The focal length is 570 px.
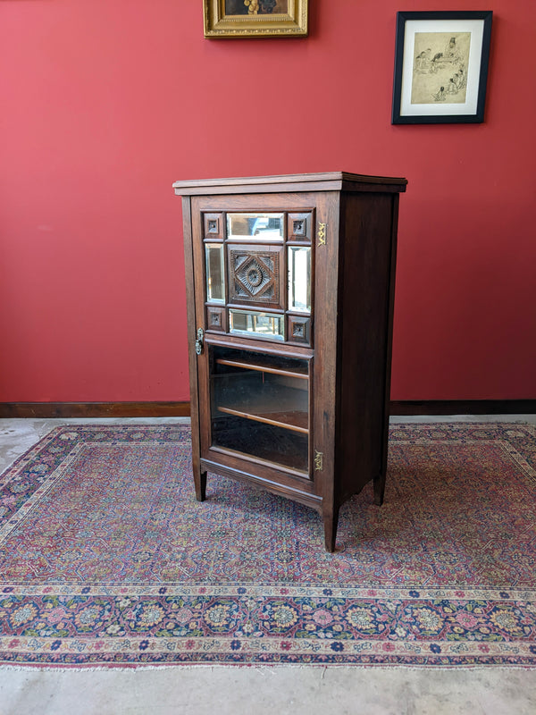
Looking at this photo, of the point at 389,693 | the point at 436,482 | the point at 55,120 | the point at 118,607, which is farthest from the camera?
the point at 55,120

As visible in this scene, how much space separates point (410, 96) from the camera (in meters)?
2.98

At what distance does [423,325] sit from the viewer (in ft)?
10.7

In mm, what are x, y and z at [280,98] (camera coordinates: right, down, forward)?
(64, -1368, 3020)

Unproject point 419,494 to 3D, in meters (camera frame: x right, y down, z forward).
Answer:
(0.66, 0.60, 2.50)

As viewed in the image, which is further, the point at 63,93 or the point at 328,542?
the point at 63,93

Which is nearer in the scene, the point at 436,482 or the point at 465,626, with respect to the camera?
the point at 465,626

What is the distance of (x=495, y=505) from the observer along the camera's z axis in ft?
7.89

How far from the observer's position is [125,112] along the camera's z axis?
10.1 ft

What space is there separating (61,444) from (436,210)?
2.39 m

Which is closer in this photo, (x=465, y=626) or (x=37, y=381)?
(x=465, y=626)

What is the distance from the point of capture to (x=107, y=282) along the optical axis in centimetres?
329

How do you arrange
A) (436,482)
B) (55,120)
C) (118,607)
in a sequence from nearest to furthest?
(118,607)
(436,482)
(55,120)

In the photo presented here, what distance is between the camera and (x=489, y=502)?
2424 millimetres

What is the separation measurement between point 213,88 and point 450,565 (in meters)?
2.55

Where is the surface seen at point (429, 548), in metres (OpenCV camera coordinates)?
(0.60, 0.71, 2.11)

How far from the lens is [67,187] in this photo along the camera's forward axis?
10.4 ft

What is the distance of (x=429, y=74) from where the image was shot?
296cm

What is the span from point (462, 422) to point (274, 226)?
187cm

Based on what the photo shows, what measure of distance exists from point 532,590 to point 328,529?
2.29 ft

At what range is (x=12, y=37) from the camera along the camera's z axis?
3010 mm

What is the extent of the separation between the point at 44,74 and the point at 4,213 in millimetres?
776

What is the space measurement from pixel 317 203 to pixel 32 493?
1.78m
